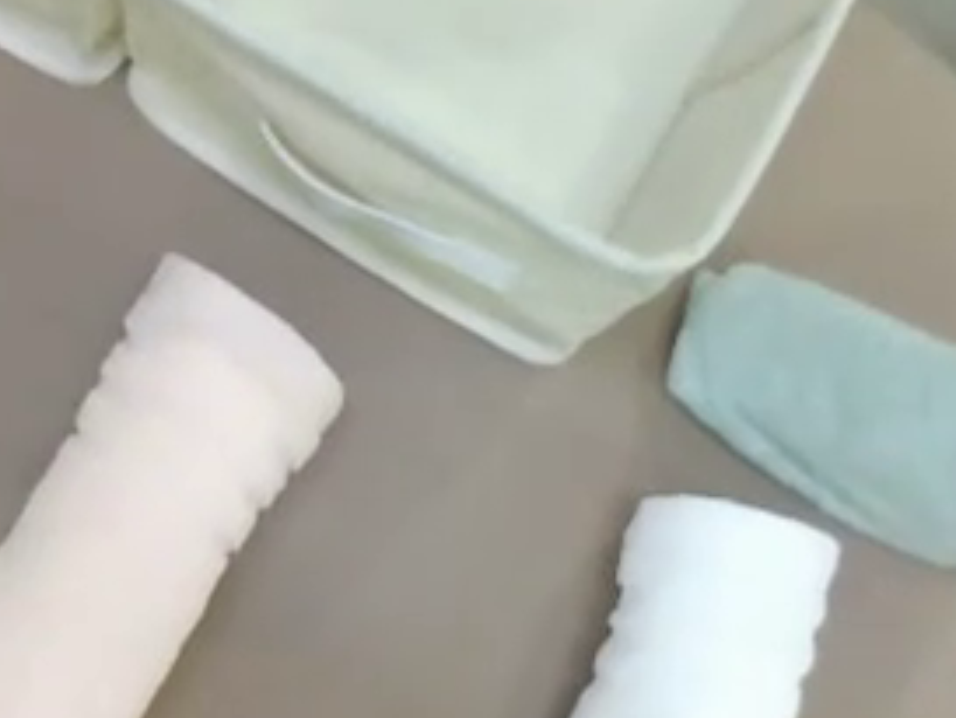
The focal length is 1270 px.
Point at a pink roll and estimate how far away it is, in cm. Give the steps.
Position in the image: (211, 404)
Edge pixels: (23, 517), (196, 624)
Size in pixels = √((196 − 23)² + (624 − 517)²) = 203 px
Actual size ≈ 7.0 cm
Depth = focal length × actual size / size in pixels = 1270 × 7.0 / 203 = 43.8 cm
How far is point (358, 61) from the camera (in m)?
0.51
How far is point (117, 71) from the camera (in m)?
0.50
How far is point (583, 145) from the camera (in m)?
0.53
